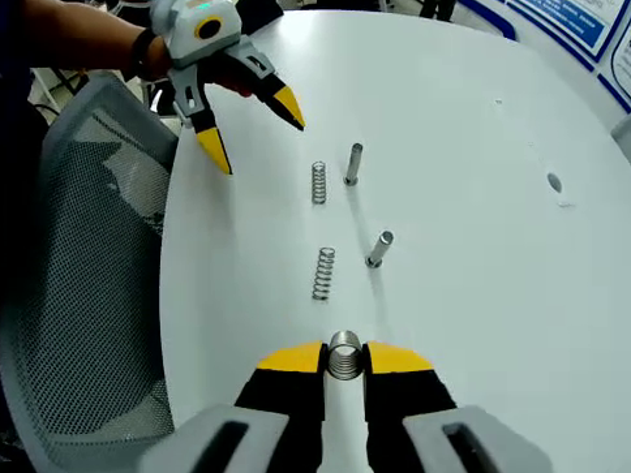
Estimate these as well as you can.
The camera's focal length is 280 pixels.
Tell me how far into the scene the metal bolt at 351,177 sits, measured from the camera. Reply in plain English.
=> That's 31.5 centimeters.
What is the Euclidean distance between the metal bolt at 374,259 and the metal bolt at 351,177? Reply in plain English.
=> Roughly 10.4 centimeters in a straight line.
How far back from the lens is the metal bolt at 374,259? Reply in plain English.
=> It's 26.1 centimeters away.
